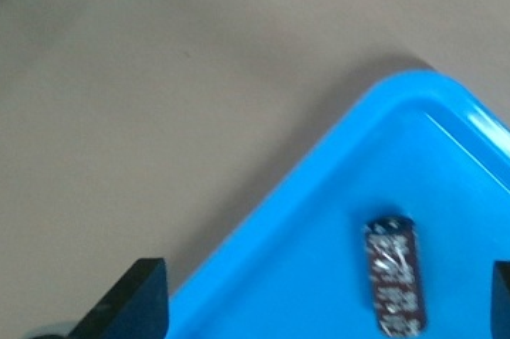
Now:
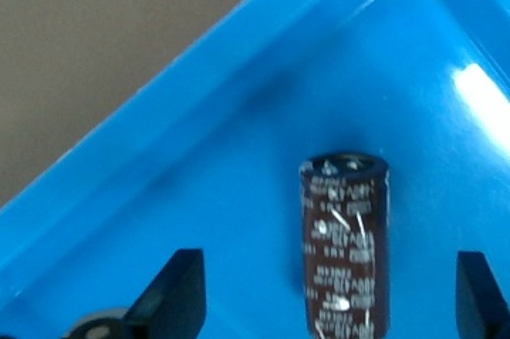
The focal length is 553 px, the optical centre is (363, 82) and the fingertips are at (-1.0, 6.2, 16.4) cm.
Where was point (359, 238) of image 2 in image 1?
[402, 269]
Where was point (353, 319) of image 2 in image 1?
[405, 318]
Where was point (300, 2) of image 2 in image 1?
[352, 138]
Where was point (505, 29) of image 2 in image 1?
[476, 141]
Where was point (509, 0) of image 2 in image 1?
[475, 126]
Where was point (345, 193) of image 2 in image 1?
[391, 242]
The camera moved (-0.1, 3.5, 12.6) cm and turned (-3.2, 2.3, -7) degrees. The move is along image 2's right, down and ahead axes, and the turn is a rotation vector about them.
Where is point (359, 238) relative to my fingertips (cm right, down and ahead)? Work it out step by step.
Same point in image 1: (402, 269)
Lens distortion: small
Without the rotation = (402, 269) rotated by (3.2, -2.3, 7) degrees = (359, 237)
Shift in y = 237 - 238 = -1 px, too small to triangulate
Estimated depth ≈ 17.5 cm
Right of the camera = (x - centre x) * depth / focal length = (359 - 363) * 17.5 / 553 = -0.1 cm
Down from the camera = (y - centre y) * depth / focal length = (238 - 82) * 17.5 / 553 = 4.9 cm
From the fingertips = (right, down, depth) - fingertips = (-0.1, 4.9, 17.5) - (-1.0, 6.2, 16.4) = (0.9, -1.3, 1.1) cm
Between the fingers? maybe
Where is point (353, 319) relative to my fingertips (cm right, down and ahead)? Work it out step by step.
Same point in image 1: (405, 318)
Lens distortion: small
Without the rotation = (405, 318) rotated by (3.2, -2.3, 7) degrees = (356, 284)
Shift in y = 284 - 319 = -35 px
Pixels from centre = 284 - 82 = 202 px
Depth = (focal length * move down - pixels from centre * move ahead) / shift = (553 * 3.5 - 202 * 12.6) / (-35) = (1935.5 - 2545.2) / (-35) = -609.7 / (-35) = 17.4 cm
Right of the camera = (x - centre x) * depth / focal length = (353 - 363) * 17.4 / 553 = -0.3 cm
Down from the camera = (y - centre y) * depth / focal length = (319 - 82) * 17.4 / 553 = 7.5 cm
From the fingertips = (right, down, depth) - fingertips = (-0.3, 7.5, 17.4) - (-1.0, 6.2, 16.4) = (0.7, 1.3, 1.0) cm
Between the fingers? maybe
